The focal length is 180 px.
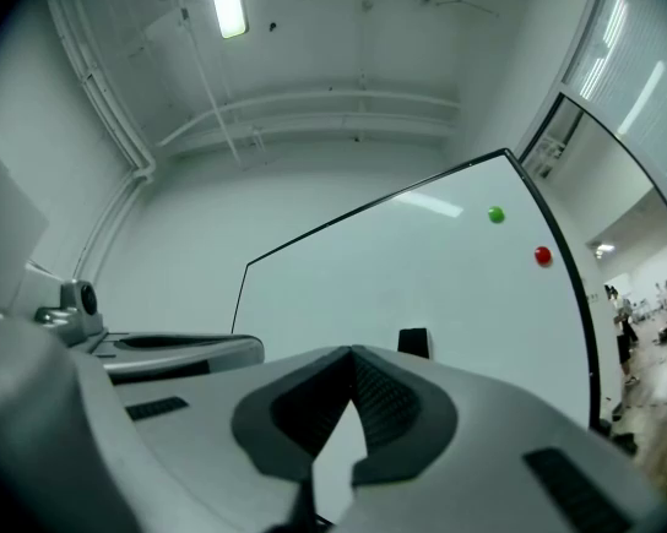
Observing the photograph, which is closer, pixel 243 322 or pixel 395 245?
pixel 395 245

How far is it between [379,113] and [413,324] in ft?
7.31

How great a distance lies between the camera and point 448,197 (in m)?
0.35

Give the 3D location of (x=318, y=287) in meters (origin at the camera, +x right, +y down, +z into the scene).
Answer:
(-0.046, 0.062, 0.549)

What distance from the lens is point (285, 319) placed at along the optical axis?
0.61 m

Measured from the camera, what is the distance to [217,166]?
2008mm

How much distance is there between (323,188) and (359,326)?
63.77 inches

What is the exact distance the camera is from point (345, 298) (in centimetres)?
46.5

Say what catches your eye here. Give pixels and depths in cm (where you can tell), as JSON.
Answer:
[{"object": "red magnet", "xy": [542, 256]}, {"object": "green magnet", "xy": [495, 216], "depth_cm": 26.9}, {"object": "eraser", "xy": [413, 342], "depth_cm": 29.2}]

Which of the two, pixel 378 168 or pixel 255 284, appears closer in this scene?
pixel 255 284

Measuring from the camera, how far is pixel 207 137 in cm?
180.4

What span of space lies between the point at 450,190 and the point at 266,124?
6.887 feet

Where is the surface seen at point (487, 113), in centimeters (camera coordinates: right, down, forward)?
(133.8, -134.7, 98.4)

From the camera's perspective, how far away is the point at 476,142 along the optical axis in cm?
125.0

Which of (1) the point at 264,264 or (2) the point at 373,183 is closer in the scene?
(1) the point at 264,264

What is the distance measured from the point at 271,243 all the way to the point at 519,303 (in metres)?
1.57

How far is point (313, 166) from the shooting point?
1.87 metres

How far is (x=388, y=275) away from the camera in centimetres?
40.3
